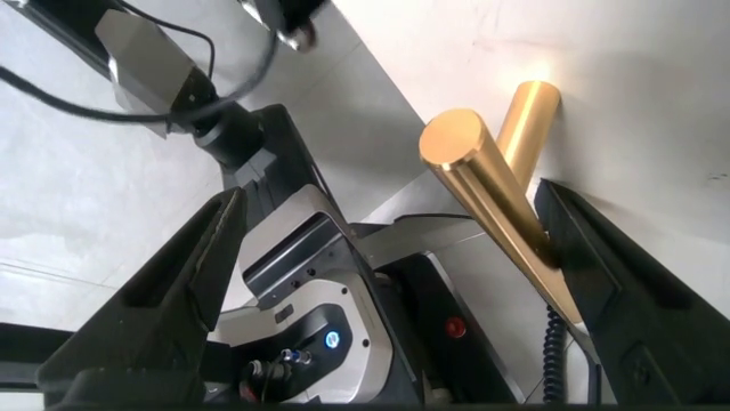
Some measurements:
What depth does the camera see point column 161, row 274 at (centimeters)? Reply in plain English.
Point column 161, row 274 is at a depth of 10.2 cm.

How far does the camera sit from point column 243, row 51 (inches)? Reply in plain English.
From the lens, point column 243, row 51 is about 23.5 in away.

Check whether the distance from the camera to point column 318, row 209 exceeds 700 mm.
no

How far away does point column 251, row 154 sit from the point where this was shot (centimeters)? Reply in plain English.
Point column 251, row 154 sits 44.4 cm from the camera.

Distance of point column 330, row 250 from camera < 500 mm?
yes

